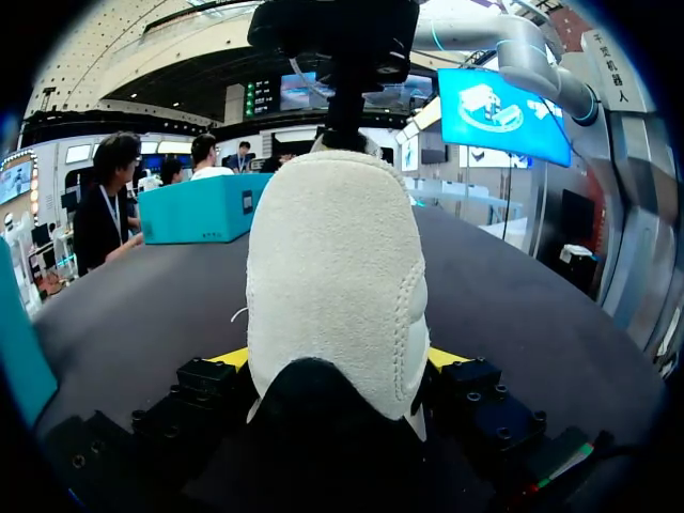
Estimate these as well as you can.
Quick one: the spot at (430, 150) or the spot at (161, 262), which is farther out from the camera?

The spot at (430, 150).

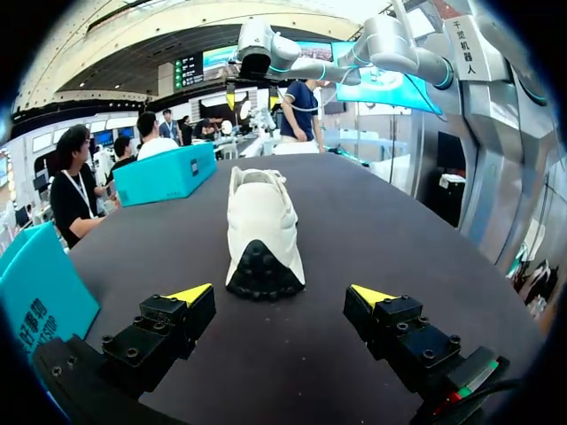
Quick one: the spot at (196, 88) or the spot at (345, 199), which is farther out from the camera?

The spot at (196, 88).

